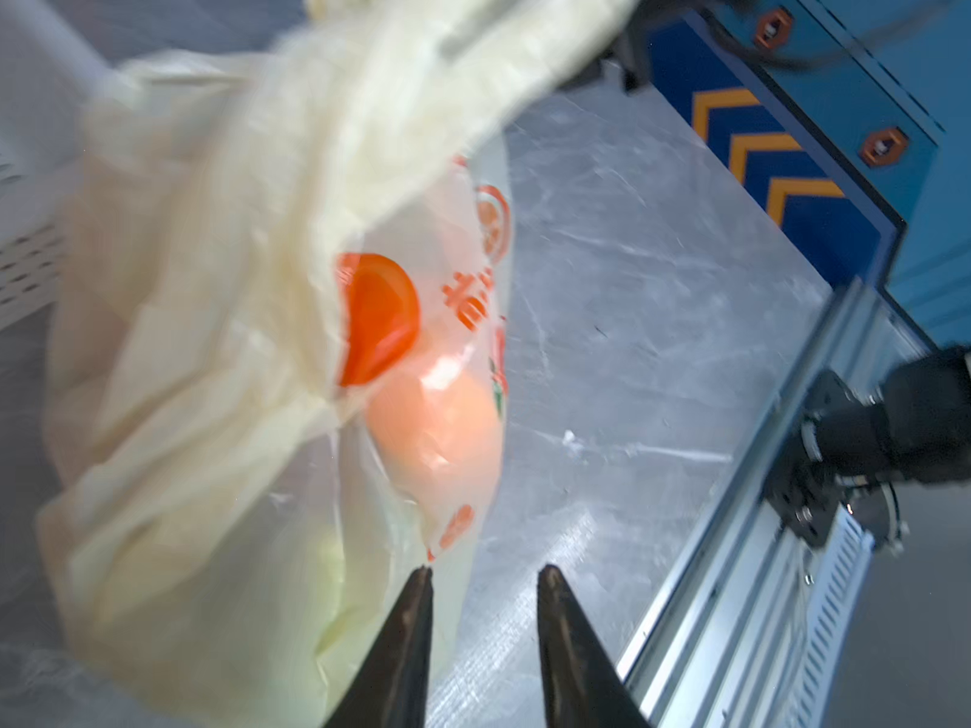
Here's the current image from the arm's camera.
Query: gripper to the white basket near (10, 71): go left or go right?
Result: left
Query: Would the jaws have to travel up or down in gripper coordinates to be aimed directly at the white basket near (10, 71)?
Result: up
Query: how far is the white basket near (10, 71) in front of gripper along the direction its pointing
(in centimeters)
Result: 18.9
